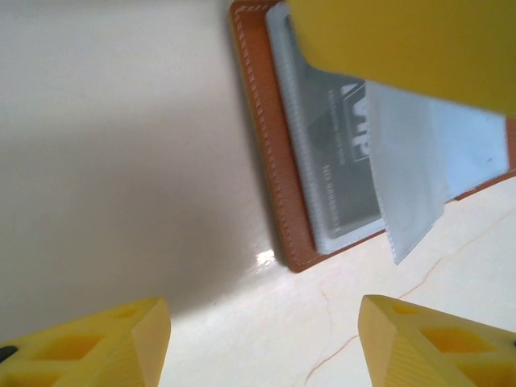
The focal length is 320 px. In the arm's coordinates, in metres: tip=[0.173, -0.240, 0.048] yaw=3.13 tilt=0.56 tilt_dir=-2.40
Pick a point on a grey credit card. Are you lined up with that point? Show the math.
Grey credit card: pixel (334, 161)
Going straight down, the gripper lands at: (226, 275)
Error right in the image ≈ 0.042 m
Error up in the image ≈ 0.044 m
Image right, in the arm's axes = (cos(yaw), sin(yaw)) = (cos(3.13), sin(3.13)) = (-1.000, 0.012)
Image up, in the arm's axes = (-sin(yaw), cos(yaw)) = (-0.012, -1.000)
Move = error right × image right + error up × image up = 0.042 × (-1.000, 0.012) + 0.044 × (-0.012, -1.000) = (-0.043, -0.043) m
Target = tip + move = (0.173, -0.240) + (-0.043, -0.043) = (0.130, -0.283) m
Distance to move = √((-0.043)² + (-0.043)²) = 0.061 m
Lined up (within 0.02 m)? 0.061 ≥ 0.02, so no
